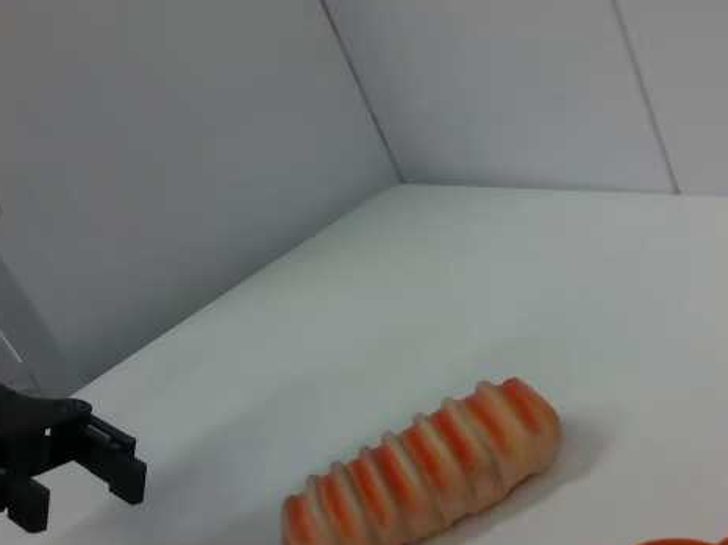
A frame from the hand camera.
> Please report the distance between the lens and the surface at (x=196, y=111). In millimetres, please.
986 millimetres.
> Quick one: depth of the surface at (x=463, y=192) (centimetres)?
About 93.1 centimetres.
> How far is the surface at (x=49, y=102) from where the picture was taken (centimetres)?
Roughly 91.9 centimetres from the viewpoint.
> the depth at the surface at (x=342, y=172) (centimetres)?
That's 106.6 centimetres.
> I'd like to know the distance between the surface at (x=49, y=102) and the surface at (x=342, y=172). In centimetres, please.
Just about 32.2 centimetres.
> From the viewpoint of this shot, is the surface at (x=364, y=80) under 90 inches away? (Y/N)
Y
